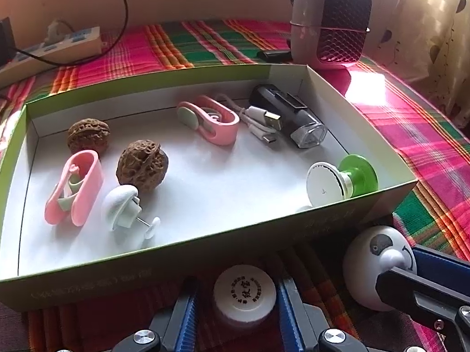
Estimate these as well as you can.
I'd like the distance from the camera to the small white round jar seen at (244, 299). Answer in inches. 4 inches
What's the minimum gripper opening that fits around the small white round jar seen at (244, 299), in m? 0.03 meters
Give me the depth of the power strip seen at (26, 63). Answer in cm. 24 centimeters
